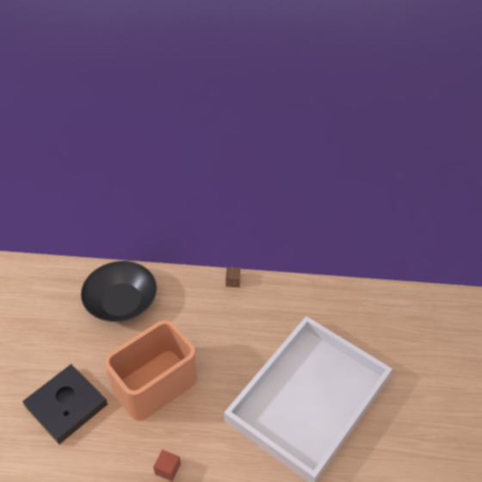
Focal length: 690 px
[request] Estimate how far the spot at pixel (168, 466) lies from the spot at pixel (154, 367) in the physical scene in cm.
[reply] 16.0
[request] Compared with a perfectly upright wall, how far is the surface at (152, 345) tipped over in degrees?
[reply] 0
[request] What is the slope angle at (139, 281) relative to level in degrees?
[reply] 38
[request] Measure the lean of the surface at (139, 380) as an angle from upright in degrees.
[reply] 90
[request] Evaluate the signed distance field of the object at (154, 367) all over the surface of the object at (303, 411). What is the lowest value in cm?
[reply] 6.8
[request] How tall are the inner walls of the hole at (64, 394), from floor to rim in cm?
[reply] 1.2
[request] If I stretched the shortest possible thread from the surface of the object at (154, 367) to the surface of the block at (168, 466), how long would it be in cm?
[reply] 6.1
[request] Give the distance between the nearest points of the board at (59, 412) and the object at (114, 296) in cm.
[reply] 7.5
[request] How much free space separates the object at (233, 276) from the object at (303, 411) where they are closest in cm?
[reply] 12.1
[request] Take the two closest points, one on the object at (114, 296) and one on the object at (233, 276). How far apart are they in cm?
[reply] 10.6
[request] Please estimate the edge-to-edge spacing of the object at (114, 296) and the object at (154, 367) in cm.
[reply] 5.4
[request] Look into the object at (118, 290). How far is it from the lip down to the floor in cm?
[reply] 2.3
